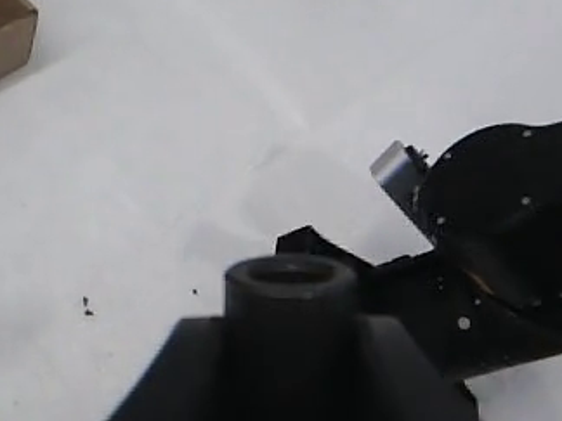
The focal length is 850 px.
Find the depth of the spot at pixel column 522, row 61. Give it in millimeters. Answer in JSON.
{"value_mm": 695}

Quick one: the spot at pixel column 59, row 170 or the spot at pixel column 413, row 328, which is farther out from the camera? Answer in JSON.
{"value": "spot at pixel column 59, row 170"}

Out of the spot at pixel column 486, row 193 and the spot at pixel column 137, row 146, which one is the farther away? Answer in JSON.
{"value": "spot at pixel column 137, row 146"}

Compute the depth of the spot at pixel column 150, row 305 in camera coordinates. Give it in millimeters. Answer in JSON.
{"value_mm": 473}

